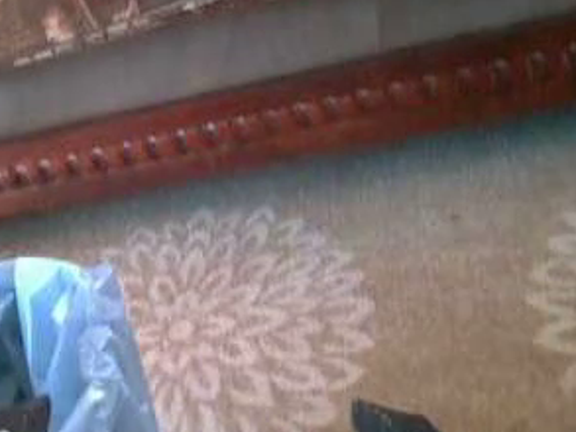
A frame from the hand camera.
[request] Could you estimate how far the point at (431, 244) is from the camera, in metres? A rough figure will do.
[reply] 0.82 m
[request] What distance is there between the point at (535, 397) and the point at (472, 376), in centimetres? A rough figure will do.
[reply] 5 cm
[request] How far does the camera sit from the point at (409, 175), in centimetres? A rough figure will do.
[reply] 93 cm
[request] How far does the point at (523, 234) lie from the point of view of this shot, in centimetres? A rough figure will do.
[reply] 81 cm
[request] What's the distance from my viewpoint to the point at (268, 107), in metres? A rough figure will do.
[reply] 0.83 m
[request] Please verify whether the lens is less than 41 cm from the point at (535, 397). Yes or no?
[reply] No
